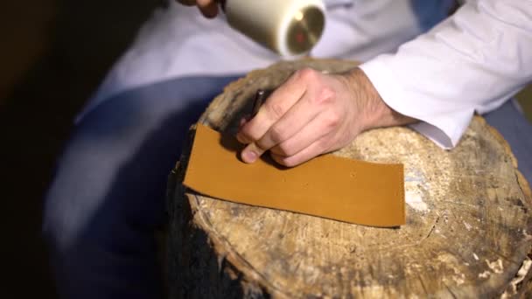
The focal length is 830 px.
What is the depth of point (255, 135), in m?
0.72
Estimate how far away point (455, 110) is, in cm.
81.1
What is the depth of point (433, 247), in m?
0.70
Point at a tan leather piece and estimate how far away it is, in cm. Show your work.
Pixel: (298, 184)
Opposite edges: (188, 163), (403, 201)
Size in pixels = √((403 − 188)² + (201 − 163)²) = 218 px
True size ≈ 19.3 cm
Depth = focal length × true size ÷ size in pixels = 830 × 19.3 ÷ 218 = 73.5 cm
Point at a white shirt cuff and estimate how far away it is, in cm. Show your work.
Pixel: (418, 105)
Opposite edges: (362, 64), (460, 136)
Size in pixels = √((460 − 362)² + (136 − 64)²) = 122 px
True size ≈ 11.7 cm
Depth = focal length × true size ÷ size in pixels = 830 × 11.7 ÷ 122 = 79.6 cm
